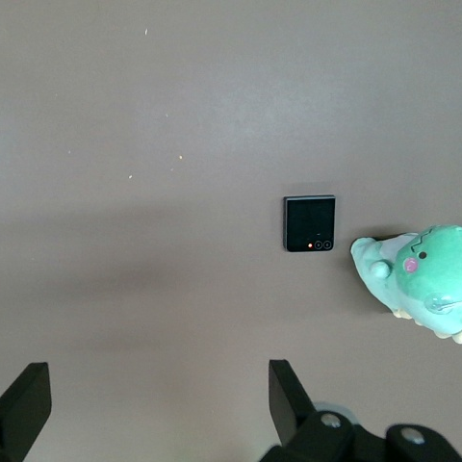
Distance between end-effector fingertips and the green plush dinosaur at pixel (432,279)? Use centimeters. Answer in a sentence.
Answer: The green plush dinosaur at pixel (432,279) sits 37.4 centimeters from the gripper's fingertips.
